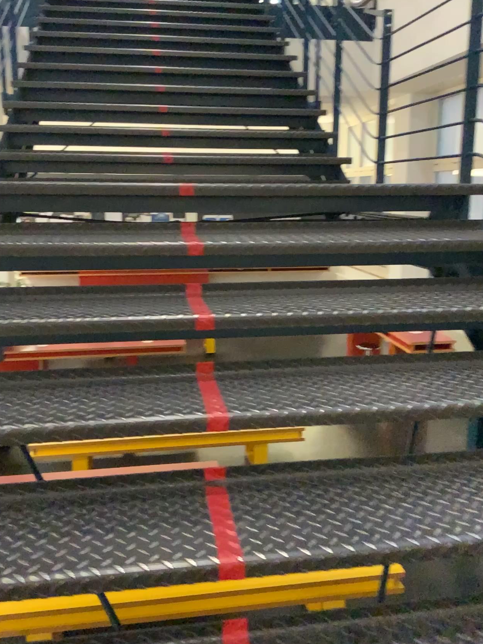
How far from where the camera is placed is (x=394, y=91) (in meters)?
3.19

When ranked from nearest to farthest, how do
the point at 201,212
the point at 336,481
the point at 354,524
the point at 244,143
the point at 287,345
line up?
the point at 354,524, the point at 336,481, the point at 287,345, the point at 201,212, the point at 244,143

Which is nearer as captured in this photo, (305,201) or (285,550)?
(285,550)

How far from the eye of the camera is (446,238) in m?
2.20

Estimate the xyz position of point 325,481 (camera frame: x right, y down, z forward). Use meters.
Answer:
(0.20, 0.37, 1.44)

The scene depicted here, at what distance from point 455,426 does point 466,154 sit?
4.49 feet

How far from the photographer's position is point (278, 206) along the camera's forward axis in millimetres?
2318

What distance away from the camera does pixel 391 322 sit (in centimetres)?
187

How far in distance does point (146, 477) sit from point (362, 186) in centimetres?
154

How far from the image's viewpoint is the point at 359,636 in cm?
121

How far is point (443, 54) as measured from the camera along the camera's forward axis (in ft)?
8.66

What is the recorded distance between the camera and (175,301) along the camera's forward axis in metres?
1.80

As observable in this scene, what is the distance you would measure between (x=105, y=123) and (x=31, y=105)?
0.58m

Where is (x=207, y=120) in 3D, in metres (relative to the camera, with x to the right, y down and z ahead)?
(-0.24, -1.40, 4.22)

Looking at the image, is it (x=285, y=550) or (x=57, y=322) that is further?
(x=57, y=322)

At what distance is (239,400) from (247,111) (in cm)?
334

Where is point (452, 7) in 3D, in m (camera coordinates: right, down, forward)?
(0.89, -1.33, 2.55)

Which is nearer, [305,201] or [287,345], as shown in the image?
[287,345]

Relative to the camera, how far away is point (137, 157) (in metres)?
3.69

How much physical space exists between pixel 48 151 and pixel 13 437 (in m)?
2.65

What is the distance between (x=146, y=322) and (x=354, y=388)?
58cm

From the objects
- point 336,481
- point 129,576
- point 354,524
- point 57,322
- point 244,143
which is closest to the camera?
point 129,576

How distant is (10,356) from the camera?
1611 millimetres
